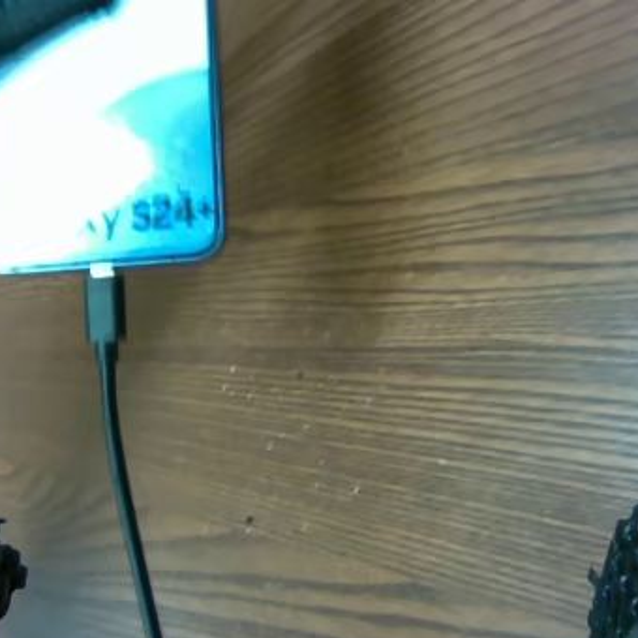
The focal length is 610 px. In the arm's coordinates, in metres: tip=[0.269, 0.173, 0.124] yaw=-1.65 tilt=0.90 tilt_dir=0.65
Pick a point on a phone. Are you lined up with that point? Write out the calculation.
Phone: pixel (96, 113)
Going straight down, the gripper lands at: (580, 508)
Error right in the picture ≈ -0.087 m
Error up in the picture ≈ 0.113 m
Picture right, in the arm's axes = (cos(yaw), sin(yaw)) = (cos(-1.65), sin(-1.65)) = (-0.079, -0.997)
Picture up, in the arm's axes = (-sin(yaw), cos(yaw)) = (0.997, -0.079)
Move = error right * picture right + error up * picture up = -0.087 * (-0.079, -0.997) + 0.113 * (0.997, -0.079) = (0.120, 0.078) m
Goal = tip + move = (0.269, 0.173) + (0.120, 0.078) = (0.389, 0.251) m
Length of the move = sqrt(0.120^2 + 0.078^2) = 0.143 m
Lined up (within 0.02 m)? 0.143 >= 0.02, so no
